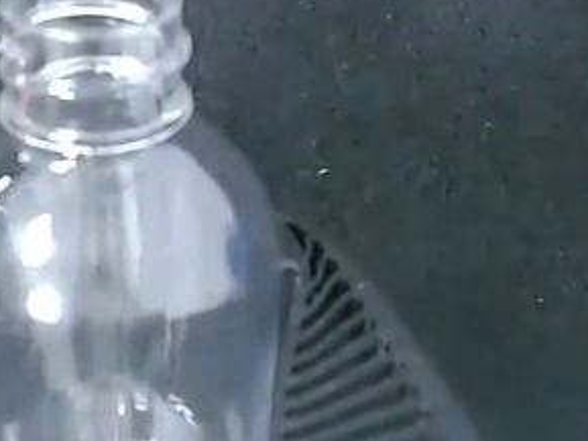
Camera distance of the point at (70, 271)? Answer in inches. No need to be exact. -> The camera is separated from the point at (70, 271) by 4 inches.
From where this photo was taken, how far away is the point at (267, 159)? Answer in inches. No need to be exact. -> From the lens, the point at (267, 159) is about 7 inches away.
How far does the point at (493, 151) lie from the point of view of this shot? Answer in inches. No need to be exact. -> Seen from the camera, the point at (493, 151) lies at a depth of 7 inches.
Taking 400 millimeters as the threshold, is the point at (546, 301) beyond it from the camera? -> no
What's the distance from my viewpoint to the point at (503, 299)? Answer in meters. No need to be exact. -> The depth of the point at (503, 299) is 0.18 meters.
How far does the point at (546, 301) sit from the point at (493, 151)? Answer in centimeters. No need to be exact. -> A straight line from the point at (493, 151) to the point at (546, 301) would be 3 centimeters long.
